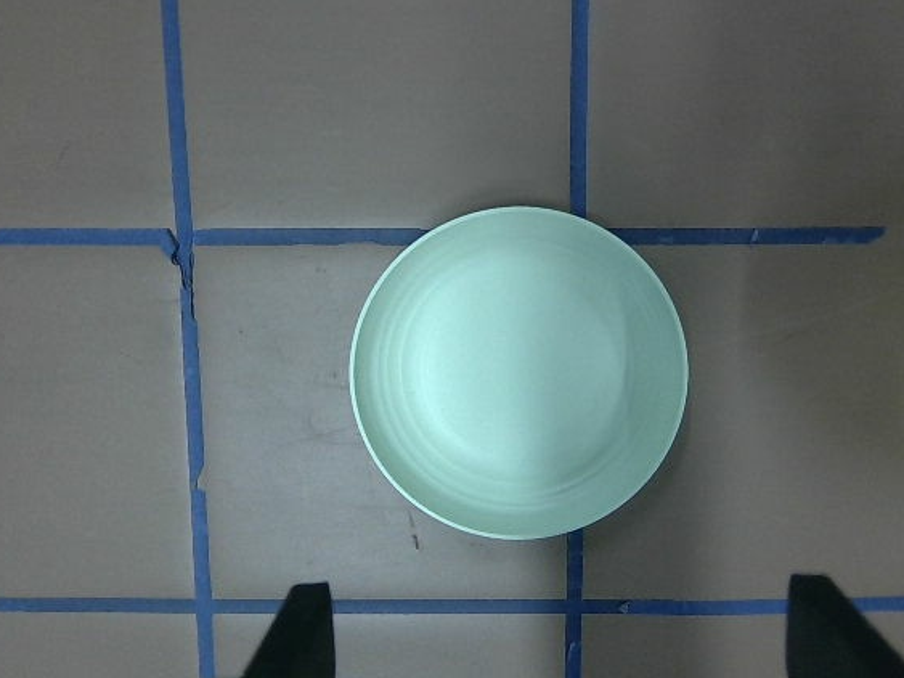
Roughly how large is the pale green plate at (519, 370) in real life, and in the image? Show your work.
True span: about 19.8 cm
Edges: (350, 373), (686, 373)
Span in pixels = 686 - 350 = 336 px
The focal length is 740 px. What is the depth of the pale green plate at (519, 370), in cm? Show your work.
Distance = focal length * true span / span in pixels = 740 * 19.8 / 336 = 43.6 cm
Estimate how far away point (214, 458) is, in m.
0.474
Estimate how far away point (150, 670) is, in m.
0.494
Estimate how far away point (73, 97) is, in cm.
44.4
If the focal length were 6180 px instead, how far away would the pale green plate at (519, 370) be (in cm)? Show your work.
Distance = focal length * true span / span in pixels = 6180 * 19.8 / 336 = 364.2 cm
